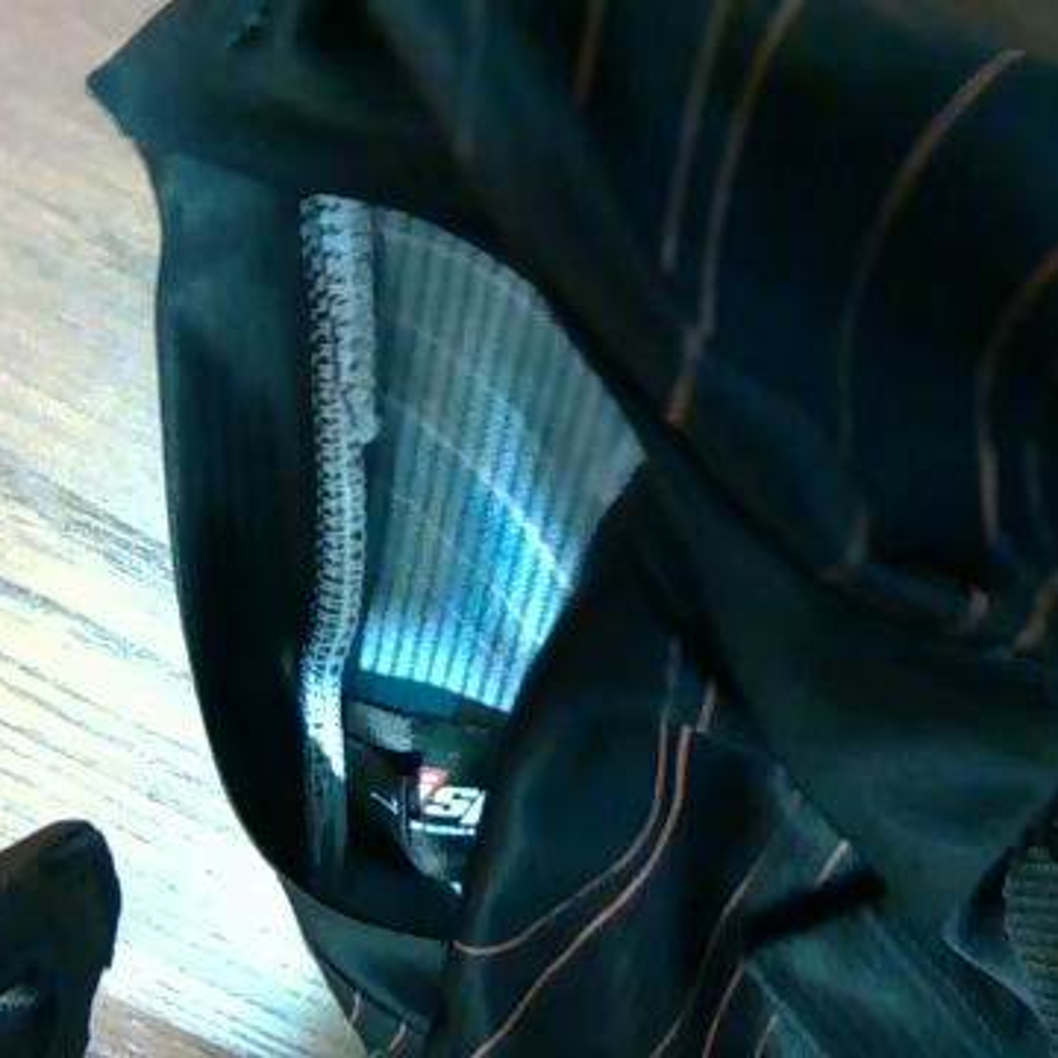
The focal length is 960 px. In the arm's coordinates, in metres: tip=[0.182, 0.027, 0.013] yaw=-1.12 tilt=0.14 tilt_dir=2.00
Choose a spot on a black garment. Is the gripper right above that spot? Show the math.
Black garment: at (1015, 662)
Going straight down, the gripper lands at: (576, 753)
Error right in the image ≈ 0.046 m
Error up in the image ≈ 0.017 m
Image right, in the arm's axes = (cos(yaw), sin(yaw)) = (cos(-1.12), sin(-1.12)) = (0.436, -0.900)
Image up, in the arm's axes = (-sin(yaw), cos(yaw)) = (0.900, 0.436)
Move = error right × image right + error up × image up = 0.046 × (0.436, -0.900) + 0.017 × (0.900, 0.436) = (0.035, -0.034) m
New position = tip + move = (0.182, 0.027) + (0.035, -0.034) = (0.217, -0.007) m
Distance to move = √(0.035² + (-0.034)²) = 0.049 m
Lined up (within 0.02 m)? 0.049 ≥ 0.02, so no
